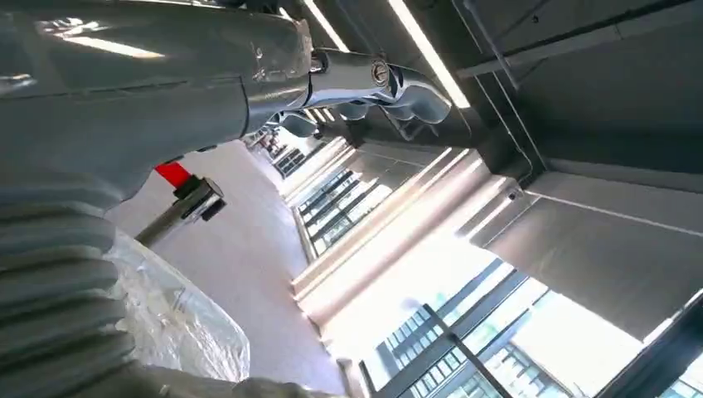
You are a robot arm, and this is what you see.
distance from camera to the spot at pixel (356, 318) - 310cm
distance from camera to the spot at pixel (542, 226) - 290cm
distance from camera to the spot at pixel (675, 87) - 210cm
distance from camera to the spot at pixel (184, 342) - 39cm
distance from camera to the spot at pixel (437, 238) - 319cm
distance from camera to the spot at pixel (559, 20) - 213cm
